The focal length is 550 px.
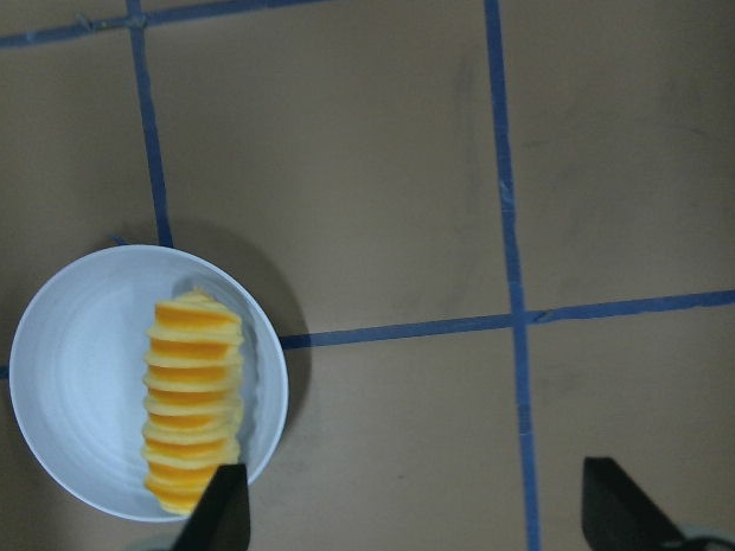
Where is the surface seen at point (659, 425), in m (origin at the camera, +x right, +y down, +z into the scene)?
(0.209, 0.108, 0.392)

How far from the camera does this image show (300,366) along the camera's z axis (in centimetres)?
40.6

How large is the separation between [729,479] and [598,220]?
0.697 ft

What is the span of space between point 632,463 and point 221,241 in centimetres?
33.8

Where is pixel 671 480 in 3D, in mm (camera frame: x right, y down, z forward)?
(220, 149, 397)

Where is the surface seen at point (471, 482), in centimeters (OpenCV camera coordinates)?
(7.6, 15.3, 40.6)

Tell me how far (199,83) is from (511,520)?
387 mm

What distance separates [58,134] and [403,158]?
0.811ft

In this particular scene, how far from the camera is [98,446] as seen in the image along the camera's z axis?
42.1 cm

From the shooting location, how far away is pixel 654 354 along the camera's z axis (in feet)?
1.269

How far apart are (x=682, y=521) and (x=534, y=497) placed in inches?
4.31

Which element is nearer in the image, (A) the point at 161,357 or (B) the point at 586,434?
(A) the point at 161,357

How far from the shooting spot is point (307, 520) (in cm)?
41.9

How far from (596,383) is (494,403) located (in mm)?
73

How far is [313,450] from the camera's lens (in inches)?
16.23

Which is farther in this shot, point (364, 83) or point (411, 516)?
point (411, 516)

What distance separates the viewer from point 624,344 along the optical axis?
0.387 metres

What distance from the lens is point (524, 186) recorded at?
1.242ft

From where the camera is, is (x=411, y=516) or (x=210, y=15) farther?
(x=411, y=516)

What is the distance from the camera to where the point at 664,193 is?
1.225 ft

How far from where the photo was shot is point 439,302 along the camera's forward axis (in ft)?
1.286
